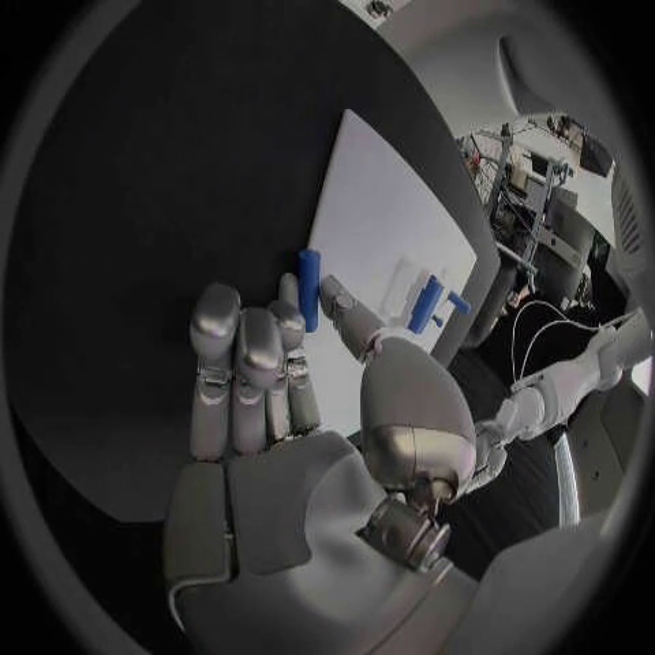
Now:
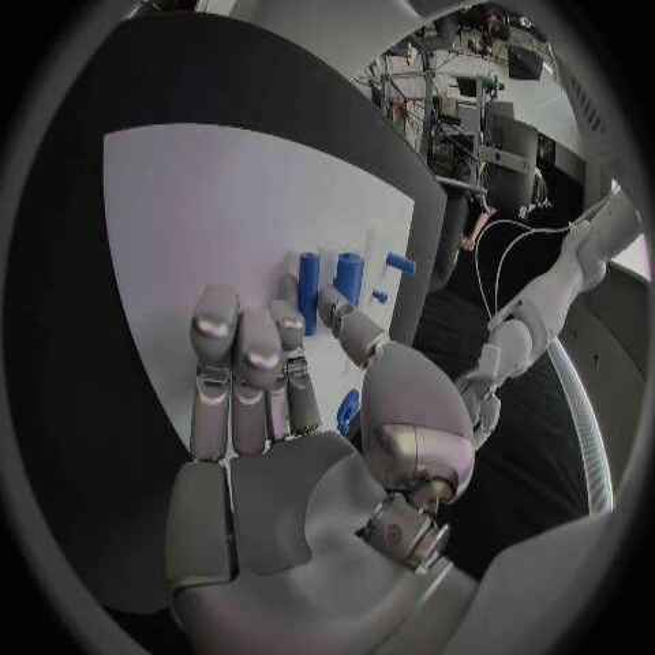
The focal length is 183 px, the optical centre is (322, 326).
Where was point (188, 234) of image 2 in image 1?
[363, 209]
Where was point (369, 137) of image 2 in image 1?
[462, 198]
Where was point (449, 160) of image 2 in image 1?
[509, 229]
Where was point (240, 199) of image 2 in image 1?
[394, 207]
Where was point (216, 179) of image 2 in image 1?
[387, 186]
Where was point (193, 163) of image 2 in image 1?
[380, 167]
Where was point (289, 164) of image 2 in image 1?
[421, 199]
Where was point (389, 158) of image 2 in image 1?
[470, 218]
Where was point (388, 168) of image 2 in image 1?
[467, 225]
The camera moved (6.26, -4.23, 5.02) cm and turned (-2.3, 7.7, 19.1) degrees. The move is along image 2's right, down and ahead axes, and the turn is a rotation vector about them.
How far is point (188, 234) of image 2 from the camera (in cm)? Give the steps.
In image 1: (363, 209)
Lens distortion: too large to triangulate
Depth by eye ~ 8.1 cm
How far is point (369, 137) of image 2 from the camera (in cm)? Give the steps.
In image 1: (462, 198)
Lens distortion: too large to triangulate
Depth by eye ~ 15.2 cm
